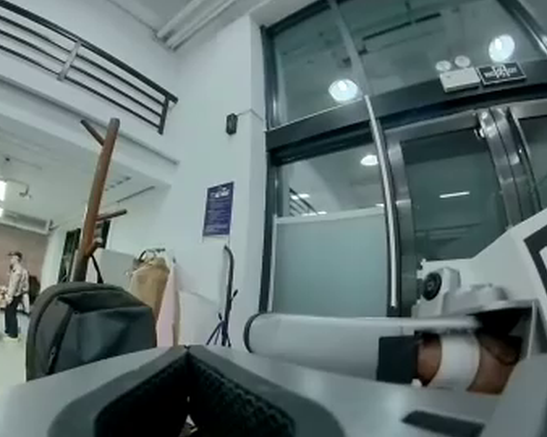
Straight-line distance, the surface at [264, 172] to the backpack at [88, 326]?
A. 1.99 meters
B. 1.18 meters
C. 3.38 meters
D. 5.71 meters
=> A
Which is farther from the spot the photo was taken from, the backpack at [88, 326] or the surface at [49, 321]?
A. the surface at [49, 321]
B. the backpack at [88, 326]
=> B
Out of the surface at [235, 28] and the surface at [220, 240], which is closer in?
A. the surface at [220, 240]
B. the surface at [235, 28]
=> A
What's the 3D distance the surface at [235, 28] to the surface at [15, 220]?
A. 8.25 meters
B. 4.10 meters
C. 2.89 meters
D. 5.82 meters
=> D
